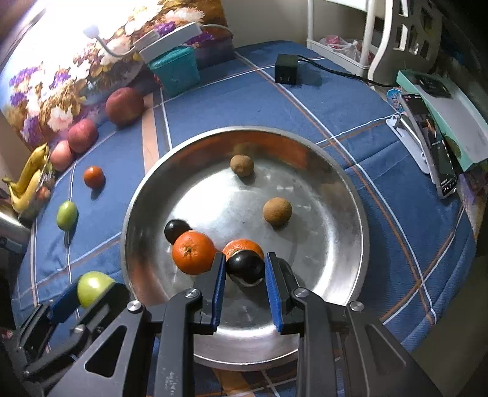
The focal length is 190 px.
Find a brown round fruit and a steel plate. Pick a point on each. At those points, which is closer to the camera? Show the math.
Brown round fruit: pixel (277, 210), depth ~ 16.1 cm
Steel plate: pixel (192, 185), depth ~ 20.5 cm
Compare the depths: 16.1 < 20.5
Answer: brown round fruit
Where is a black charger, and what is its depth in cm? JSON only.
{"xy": [287, 63], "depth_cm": 23.0}
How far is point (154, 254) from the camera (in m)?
0.18
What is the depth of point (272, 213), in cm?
16.3
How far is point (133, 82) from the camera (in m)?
0.28
